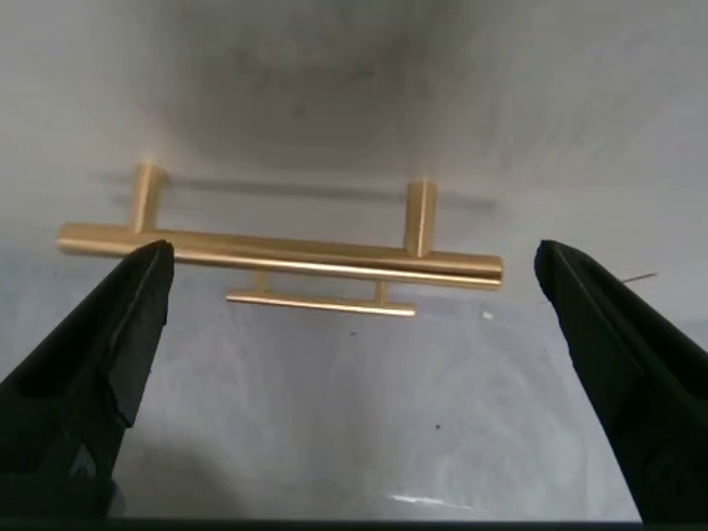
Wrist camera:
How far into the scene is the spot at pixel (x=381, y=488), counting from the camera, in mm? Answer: It's 592 millimeters away.
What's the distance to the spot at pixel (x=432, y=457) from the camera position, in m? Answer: Roughly 0.596 meters from the viewpoint.
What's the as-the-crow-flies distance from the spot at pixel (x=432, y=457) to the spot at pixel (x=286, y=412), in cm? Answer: My estimate is 18.8 centimeters.
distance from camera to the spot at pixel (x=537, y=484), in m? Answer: I'd estimate 0.588 meters.
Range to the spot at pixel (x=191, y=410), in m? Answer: Somewhere near 0.600 meters.
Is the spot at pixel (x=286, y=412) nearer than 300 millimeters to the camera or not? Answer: no
